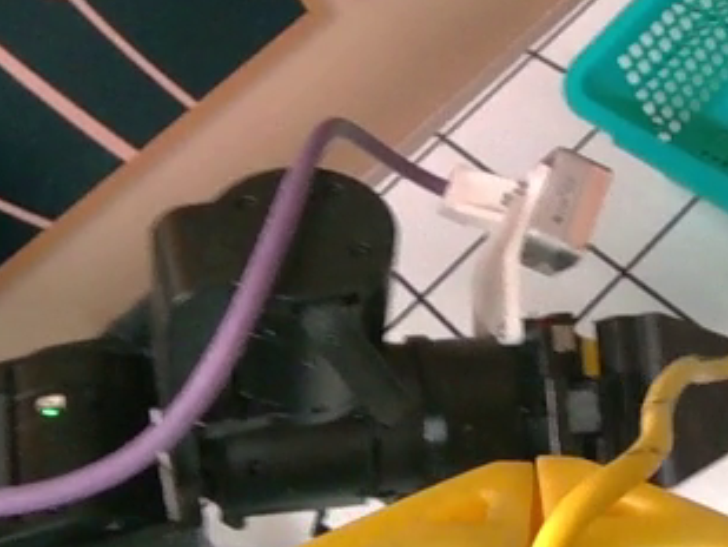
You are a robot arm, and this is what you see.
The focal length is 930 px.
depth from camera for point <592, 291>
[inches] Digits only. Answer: 22.8
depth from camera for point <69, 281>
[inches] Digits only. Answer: 27.9
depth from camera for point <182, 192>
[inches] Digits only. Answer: 28.1
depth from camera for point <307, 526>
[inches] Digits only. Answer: 23.2
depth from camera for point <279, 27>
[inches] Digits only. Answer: 26.8
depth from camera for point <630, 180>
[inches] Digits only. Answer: 24.0
